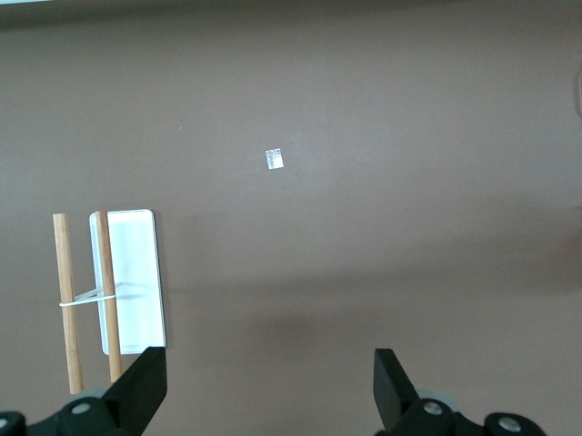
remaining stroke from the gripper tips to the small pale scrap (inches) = 16.6
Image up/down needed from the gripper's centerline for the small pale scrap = up
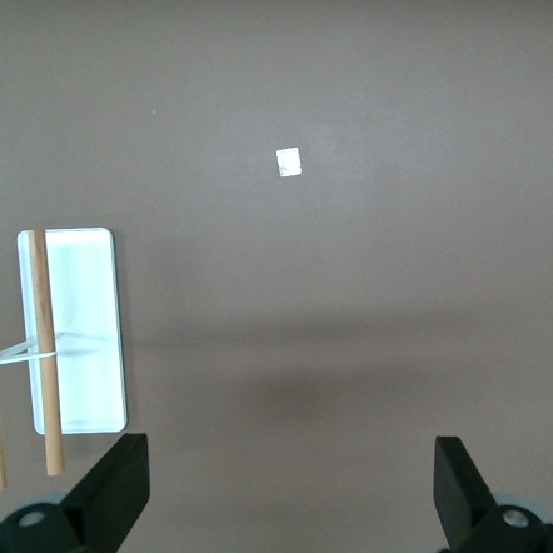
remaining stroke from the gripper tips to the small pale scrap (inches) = 15.9
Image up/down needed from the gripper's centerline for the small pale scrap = up
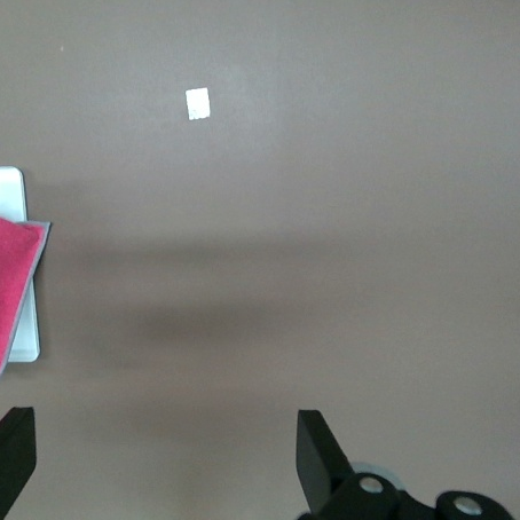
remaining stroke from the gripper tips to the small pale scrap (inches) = 14.0
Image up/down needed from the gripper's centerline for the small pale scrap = up
